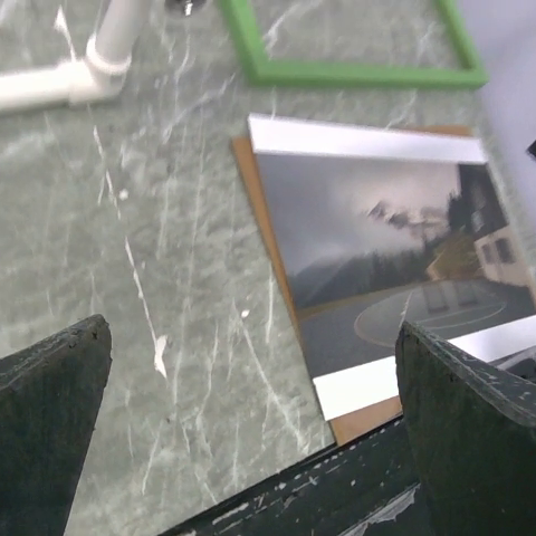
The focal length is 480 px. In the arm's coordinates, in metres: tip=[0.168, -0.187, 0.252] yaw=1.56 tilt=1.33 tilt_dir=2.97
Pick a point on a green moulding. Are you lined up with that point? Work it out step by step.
Green moulding: pixel (268, 72)
Spot straight below the gripper: (83, 407)
Gap right in the image: about 0.123 m
Gap up in the image: about 0.339 m
Image right, in the arm's axes = (cos(yaw), sin(yaw)) = (cos(1.56), sin(1.56)) = (0.011, 1.000)
Image up, in the arm's axes = (-sin(yaw), cos(yaw)) = (-1.000, 0.011)
Move = gap right * image right + gap up * image up = 0.123 * (0.011, 1.000) + 0.339 * (-1.000, 0.011) = (-0.338, 0.127) m
Target = tip + move = (0.168, -0.187) + (-0.338, 0.127) = (-0.170, -0.060) m
Length of the move = sqrt((-0.338)^2 + 0.127^2) = 0.361 m
Lined up (within 0.02 m)? 0.361 >= 0.02, so no
